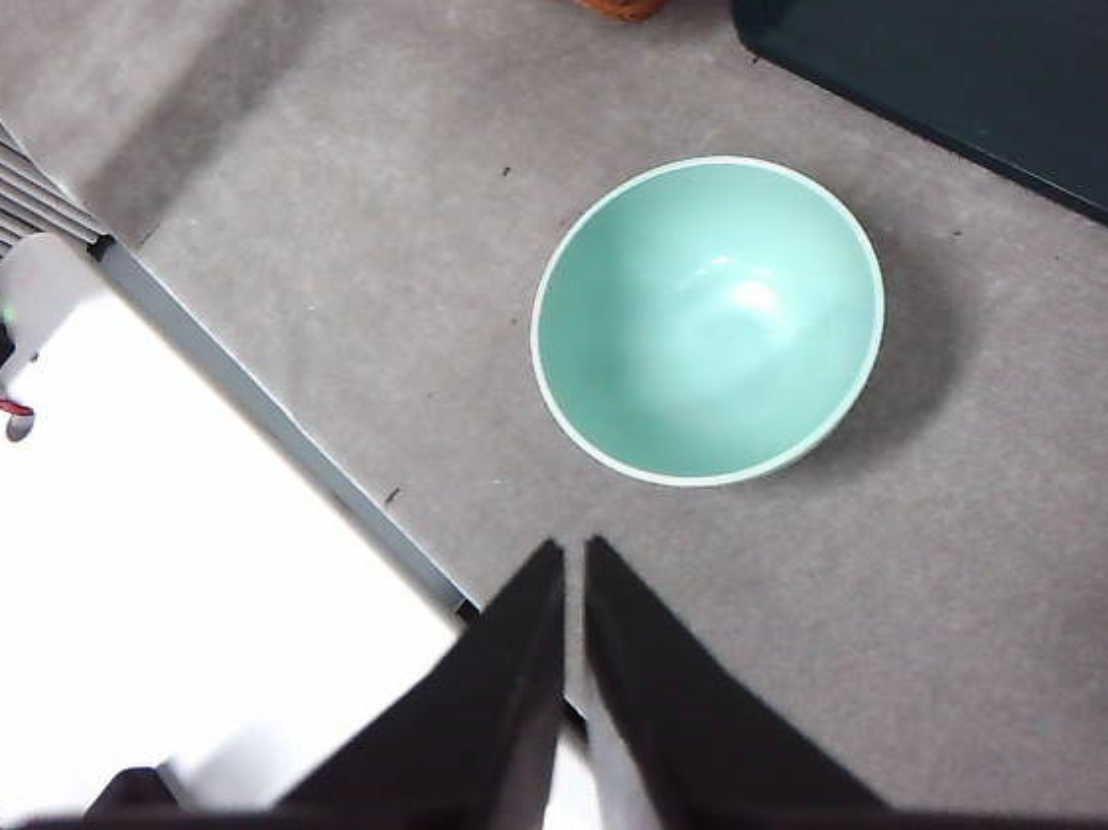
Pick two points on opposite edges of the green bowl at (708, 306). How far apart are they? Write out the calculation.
Real size ≈ 12.3 cm
Edges: (533, 321), (882, 321)
Size in pixels = 882 − 533 = 349 px
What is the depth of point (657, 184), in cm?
33.6
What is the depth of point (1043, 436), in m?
0.302
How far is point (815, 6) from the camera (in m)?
0.386
